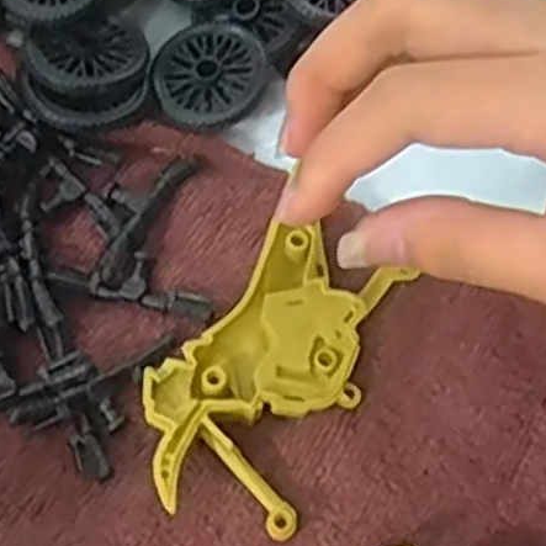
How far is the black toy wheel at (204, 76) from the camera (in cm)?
29.6
